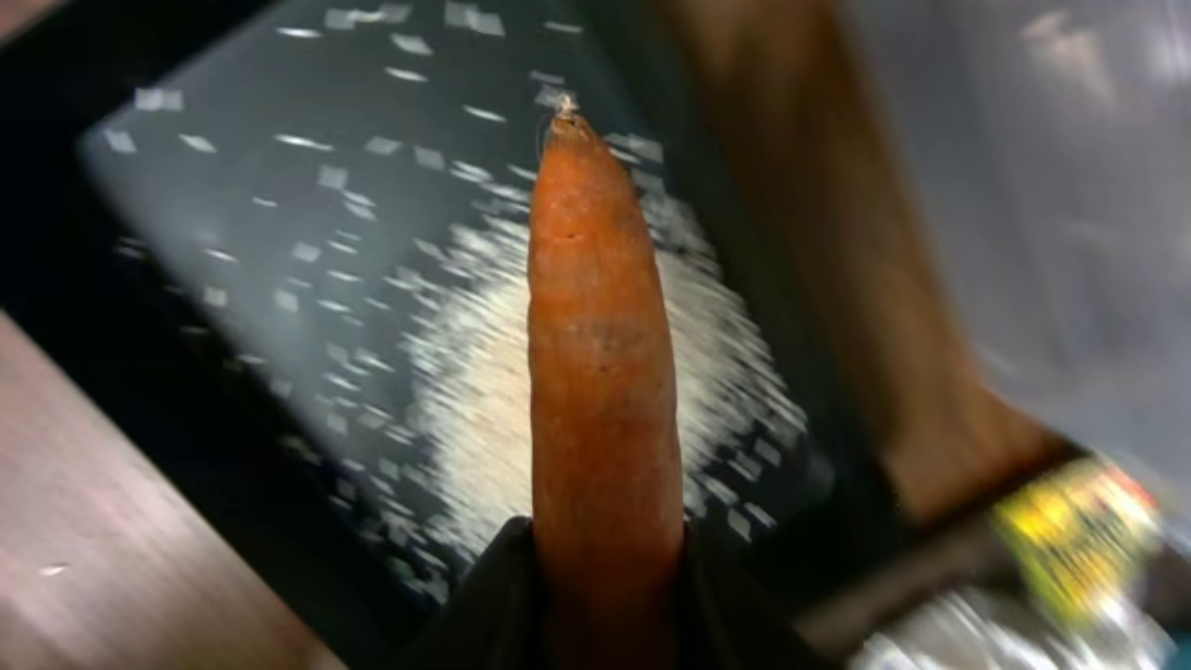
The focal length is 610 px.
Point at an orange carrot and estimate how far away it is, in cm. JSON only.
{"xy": [602, 354], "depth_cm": 7.9}
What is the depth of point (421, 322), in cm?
21.1
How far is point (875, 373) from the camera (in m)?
0.23
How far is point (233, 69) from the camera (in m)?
0.18
